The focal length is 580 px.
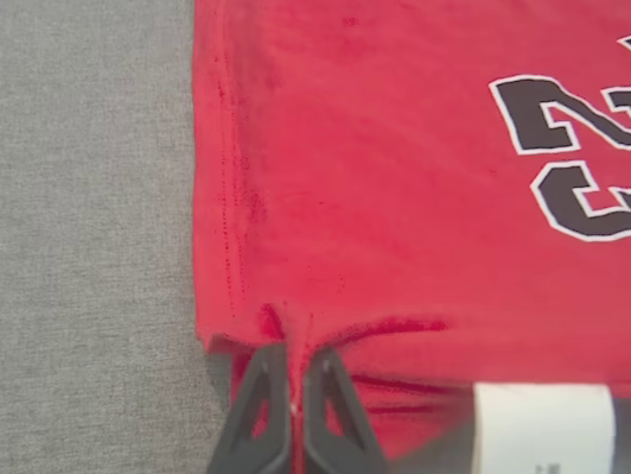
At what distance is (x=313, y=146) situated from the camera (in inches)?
9.60

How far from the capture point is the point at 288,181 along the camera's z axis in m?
0.232

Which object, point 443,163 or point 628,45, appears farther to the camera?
point 628,45

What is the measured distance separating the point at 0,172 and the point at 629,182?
0.868 feet

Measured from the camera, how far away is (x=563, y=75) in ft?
0.943

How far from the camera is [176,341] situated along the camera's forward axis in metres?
0.204

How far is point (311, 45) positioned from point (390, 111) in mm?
52

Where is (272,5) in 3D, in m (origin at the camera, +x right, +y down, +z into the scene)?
(-0.021, -0.109, 0.293)

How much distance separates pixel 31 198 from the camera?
236 mm

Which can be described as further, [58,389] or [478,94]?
[478,94]

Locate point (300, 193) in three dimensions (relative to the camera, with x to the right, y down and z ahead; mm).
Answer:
(-6, -16, 229)

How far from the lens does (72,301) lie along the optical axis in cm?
21.0

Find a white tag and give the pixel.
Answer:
(541, 465)

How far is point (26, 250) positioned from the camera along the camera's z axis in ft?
0.727

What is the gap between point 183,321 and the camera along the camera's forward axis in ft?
0.684

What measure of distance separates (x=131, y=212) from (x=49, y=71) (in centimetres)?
9.8

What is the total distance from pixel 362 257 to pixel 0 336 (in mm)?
133

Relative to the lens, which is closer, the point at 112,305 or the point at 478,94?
the point at 112,305
